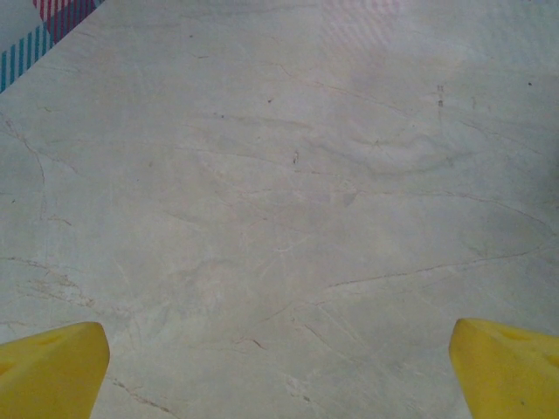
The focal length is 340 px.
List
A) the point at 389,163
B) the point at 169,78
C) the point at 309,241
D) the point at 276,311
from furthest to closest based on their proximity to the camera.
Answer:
1. the point at 169,78
2. the point at 389,163
3. the point at 309,241
4. the point at 276,311

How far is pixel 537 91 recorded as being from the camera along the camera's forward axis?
240 mm

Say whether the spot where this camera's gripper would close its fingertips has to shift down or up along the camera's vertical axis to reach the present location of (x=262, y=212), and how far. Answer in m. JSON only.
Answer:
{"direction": "up", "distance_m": 0.034}

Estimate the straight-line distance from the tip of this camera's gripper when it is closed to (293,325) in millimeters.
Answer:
54

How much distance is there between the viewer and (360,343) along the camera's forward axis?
14.0 cm

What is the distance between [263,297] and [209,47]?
22.6cm

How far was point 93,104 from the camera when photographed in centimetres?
24.3

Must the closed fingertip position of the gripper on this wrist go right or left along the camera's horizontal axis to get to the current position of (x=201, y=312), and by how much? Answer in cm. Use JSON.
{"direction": "left", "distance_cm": 3.3}

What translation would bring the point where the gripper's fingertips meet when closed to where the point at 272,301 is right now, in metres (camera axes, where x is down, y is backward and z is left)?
(0.005, -0.059, 0.002)

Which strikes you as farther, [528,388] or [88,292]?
[88,292]

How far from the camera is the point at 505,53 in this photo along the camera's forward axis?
272 mm

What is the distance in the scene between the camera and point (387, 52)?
276 millimetres

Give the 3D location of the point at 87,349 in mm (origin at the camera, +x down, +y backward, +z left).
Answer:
(35, -85, 47)

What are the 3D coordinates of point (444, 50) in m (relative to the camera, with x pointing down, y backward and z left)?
(-0.131, -0.277, -0.138)

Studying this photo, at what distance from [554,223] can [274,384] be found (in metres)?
0.16

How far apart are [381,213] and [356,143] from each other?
0.177 ft

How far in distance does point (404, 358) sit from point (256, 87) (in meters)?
0.20

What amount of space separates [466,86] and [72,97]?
28.7 cm

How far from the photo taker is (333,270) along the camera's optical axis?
0.16m

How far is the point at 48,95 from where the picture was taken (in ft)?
0.82

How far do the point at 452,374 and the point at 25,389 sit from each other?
0.450ft

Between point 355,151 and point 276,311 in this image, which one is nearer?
point 276,311

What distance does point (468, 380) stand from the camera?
86 millimetres

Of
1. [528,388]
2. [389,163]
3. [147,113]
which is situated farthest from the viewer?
[147,113]

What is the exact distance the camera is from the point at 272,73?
10.23 inches

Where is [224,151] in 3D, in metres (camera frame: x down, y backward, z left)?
(-0.036, -0.210, 0.031)

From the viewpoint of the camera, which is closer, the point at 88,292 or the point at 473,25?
the point at 88,292
